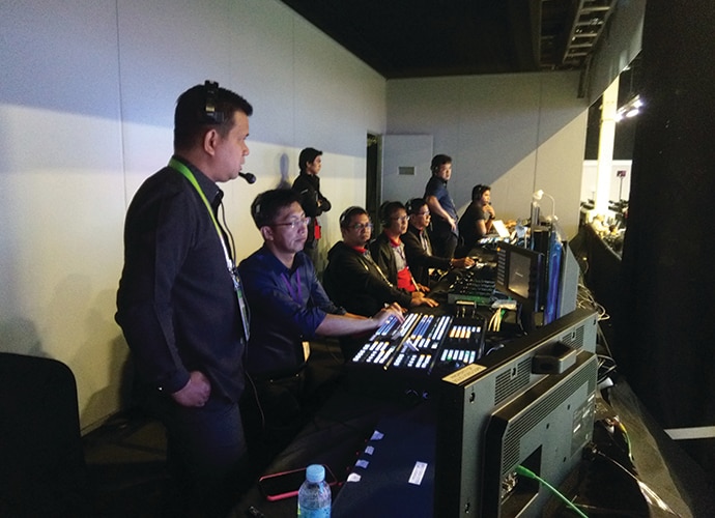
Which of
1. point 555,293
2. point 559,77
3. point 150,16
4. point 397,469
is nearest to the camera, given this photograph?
point 397,469

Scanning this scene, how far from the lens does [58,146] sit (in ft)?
7.29

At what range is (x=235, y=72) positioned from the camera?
355 cm

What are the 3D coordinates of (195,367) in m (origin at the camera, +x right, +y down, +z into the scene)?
(-0.41, 0.27, 1.29)

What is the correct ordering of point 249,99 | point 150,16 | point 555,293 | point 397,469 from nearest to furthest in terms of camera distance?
point 397,469 < point 555,293 < point 150,16 < point 249,99

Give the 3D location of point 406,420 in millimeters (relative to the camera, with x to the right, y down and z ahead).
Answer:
(120, 394, 1238)

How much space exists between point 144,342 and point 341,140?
15.6 ft

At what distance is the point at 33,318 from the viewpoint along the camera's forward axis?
2.16 m

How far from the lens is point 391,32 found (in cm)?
505

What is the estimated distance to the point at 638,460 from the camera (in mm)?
1644

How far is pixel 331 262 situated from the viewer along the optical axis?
8.75ft

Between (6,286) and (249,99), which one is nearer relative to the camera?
(6,286)

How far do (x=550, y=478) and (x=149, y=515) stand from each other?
1634 millimetres

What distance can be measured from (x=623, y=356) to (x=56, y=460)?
1768 mm

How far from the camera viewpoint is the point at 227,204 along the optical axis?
3.49 m

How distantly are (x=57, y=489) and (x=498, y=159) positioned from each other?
6737 millimetres

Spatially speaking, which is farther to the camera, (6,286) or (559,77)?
(559,77)

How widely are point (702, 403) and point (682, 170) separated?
61 centimetres

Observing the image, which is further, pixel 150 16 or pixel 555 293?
pixel 150 16

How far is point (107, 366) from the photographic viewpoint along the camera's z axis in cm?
254

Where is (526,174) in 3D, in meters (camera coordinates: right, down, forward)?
(2.34, -1.16, 6.99)

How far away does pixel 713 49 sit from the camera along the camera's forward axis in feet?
3.92

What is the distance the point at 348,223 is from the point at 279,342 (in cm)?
100
